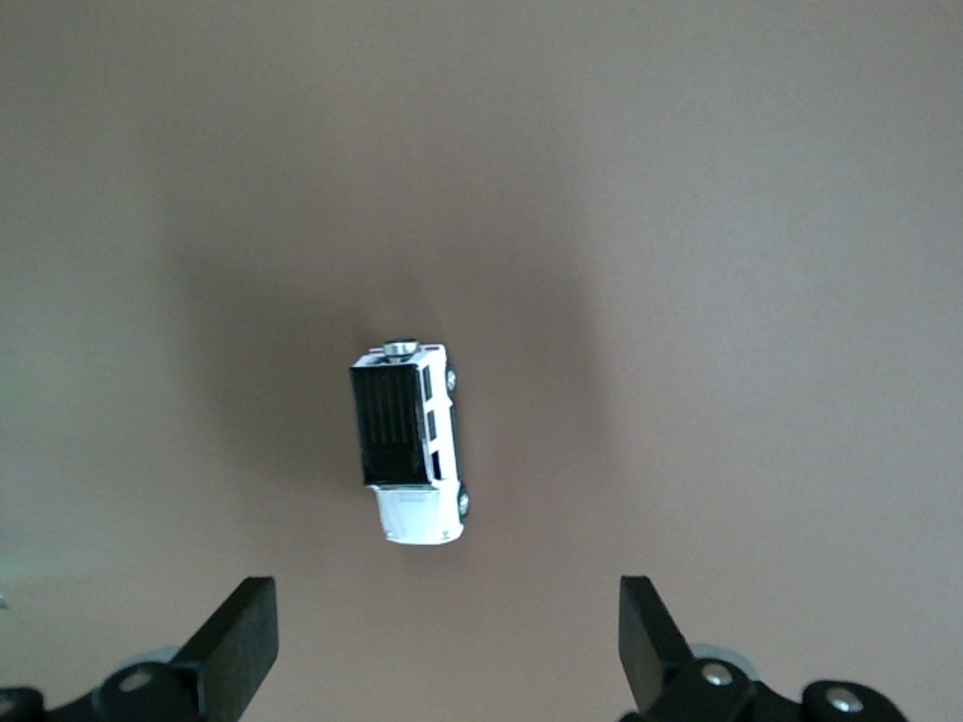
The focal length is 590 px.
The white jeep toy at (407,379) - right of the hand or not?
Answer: no
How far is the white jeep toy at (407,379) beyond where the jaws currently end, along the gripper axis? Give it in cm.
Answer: Around 16.3 centimeters to go.
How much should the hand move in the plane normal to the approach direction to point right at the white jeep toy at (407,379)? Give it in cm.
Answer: You'd move 3.4 centimeters to the left and 4.1 centimeters up.
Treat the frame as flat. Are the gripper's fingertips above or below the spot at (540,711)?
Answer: In the frame, the gripper's fingertips are above the spot at (540,711).
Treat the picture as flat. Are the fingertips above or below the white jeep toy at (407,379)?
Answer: In the picture, the fingertips are below the white jeep toy at (407,379).
